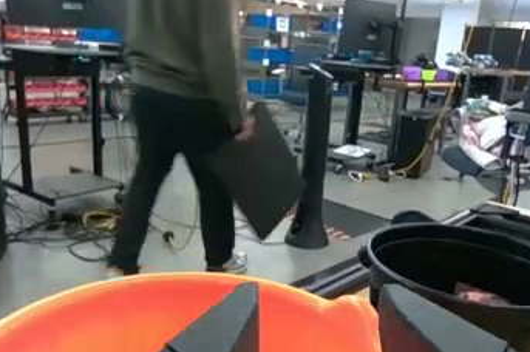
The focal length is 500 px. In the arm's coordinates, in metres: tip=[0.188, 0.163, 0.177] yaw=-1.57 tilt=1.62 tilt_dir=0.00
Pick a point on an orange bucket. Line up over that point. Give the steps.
Orange bucket: at (67, 345)
Going straight down, the gripper lands: below the picture
Offset right in the picture ≈ -0.097 m
Offset up in the picture ≈ 0.092 m
Picture right, in the arm's axes = (cos(yaw), sin(yaw)) = (cos(-1.57), sin(-1.57)) = (0.001, -1.000)
Picture up, in the arm's axes = (-sin(yaw), cos(yaw)) = (1.000, 0.001)
Move = offset right × picture right + offset up × picture up = -0.097 × (0.001, -1.000) + 0.092 × (1.000, 0.001) = (0.092, 0.097) m
New position = tip + move = (0.188, 0.163) + (0.092, 0.097) = (0.280, 0.260) m
Distance to move = √(0.092² + 0.097²) = 0.134 m
Lined up before moving (within 0.02 m)? 0.134 ≥ 0.02, so no
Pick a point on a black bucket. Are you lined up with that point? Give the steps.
Black bucket: at (424, 257)
Going straight down, the gripper lands: below the picture
Offset right in the picture ≈ 0.118 m
Offset up in the picture ≈ 0.289 m
Picture right, in the arm's axes = (cos(yaw), sin(yaw)) = (cos(-1.57), sin(-1.57)) = (0.001, -1.000)
Picture up, in the arm's axes = (-sin(yaw), cos(yaw)) = (1.000, 0.001)
Move = offset right × picture right + offset up × picture up = 0.118 × (0.001, -1.000) + 0.289 × (1.000, 0.001) = (0.289, -0.118) m
New position = tip + move = (0.188, 0.163) + (0.289, -0.118) = (0.477, 0.045) m
Distance to move = √(0.289² + (-0.118)²) = 0.312 m
Lined up (within 0.02 m)? 0.312 ≥ 0.02, so no
